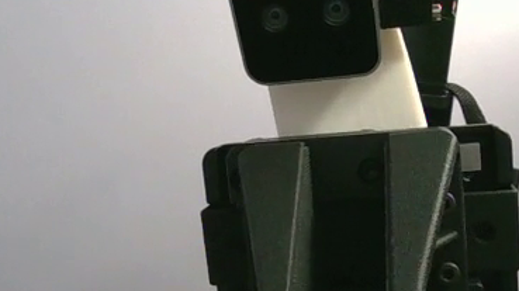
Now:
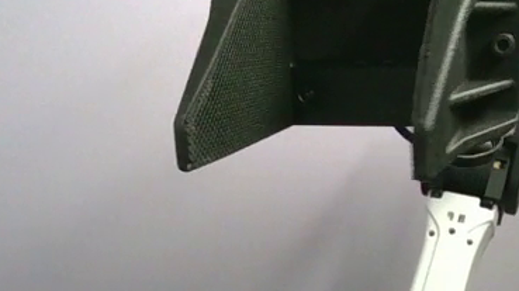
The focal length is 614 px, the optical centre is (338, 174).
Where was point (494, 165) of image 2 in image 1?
hidden
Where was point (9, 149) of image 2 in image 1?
out of view
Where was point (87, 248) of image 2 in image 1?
out of view
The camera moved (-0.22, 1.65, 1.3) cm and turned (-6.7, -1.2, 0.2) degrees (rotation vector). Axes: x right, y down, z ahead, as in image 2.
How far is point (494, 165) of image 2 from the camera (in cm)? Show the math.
Same point in image 1: hidden, so can't triangulate
Depth ≈ 55.3 cm
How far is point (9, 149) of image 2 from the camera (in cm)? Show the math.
Same point in image 1: out of view, so can't triangulate
Depth ≈ 79.5 cm
